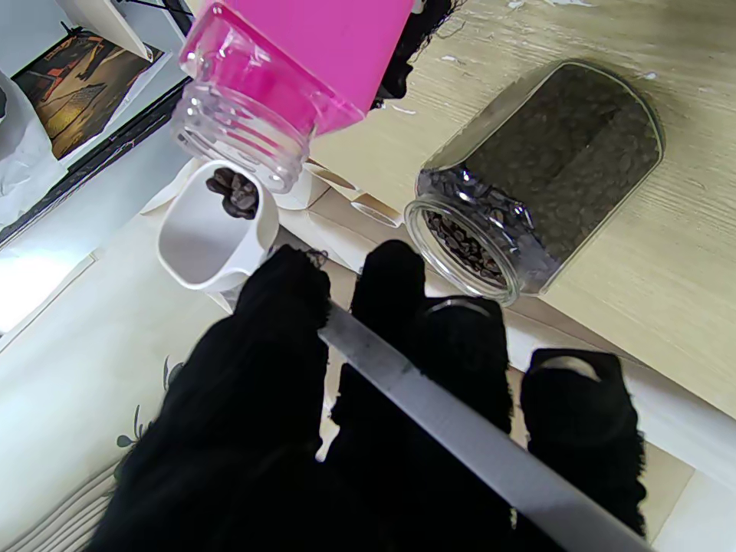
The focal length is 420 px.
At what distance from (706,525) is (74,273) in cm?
122.3

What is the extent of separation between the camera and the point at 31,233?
227.9cm

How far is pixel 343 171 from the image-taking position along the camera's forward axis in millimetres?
779

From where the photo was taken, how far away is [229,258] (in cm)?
13.6

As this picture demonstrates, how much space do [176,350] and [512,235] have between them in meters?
0.74

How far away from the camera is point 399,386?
0.288 feet

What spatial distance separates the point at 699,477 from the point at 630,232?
28.2 centimetres

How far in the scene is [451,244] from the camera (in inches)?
11.58

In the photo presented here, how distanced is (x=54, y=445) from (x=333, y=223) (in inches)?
26.07

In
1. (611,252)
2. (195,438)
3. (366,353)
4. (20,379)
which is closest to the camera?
(195,438)

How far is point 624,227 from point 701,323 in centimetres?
11.2

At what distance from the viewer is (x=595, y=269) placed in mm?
421

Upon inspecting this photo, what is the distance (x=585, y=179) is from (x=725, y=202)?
0.350 feet

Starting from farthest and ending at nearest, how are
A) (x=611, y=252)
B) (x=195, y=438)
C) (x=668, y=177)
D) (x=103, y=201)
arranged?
1. (x=103, y=201)
2. (x=611, y=252)
3. (x=668, y=177)
4. (x=195, y=438)

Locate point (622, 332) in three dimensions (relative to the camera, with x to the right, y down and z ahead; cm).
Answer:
(28.2, 6.2, 46.4)

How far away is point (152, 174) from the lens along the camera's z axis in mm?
2545

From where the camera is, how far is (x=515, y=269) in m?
0.25

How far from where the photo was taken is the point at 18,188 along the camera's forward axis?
5.867 ft

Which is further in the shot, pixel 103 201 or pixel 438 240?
pixel 103 201

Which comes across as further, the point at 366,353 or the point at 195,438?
the point at 366,353

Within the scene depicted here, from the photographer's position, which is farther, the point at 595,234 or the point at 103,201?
the point at 103,201

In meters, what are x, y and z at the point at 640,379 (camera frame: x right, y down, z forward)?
(0.321, 0.122, 0.493)

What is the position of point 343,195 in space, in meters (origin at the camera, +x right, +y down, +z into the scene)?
(-0.054, -0.172, 0.894)
